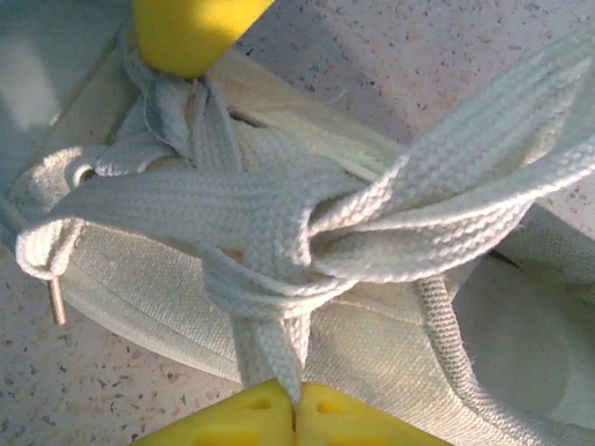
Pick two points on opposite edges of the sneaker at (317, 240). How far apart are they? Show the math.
Actual span ~ 15.7 cm
Opposite edges: (4, 239), (594, 242)
Span in pixels = sqrt((594 - 4)**2 + (242 - 239)**2) = 590 px
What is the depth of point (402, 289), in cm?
8.9
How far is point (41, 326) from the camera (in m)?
0.158
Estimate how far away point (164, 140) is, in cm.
11.4
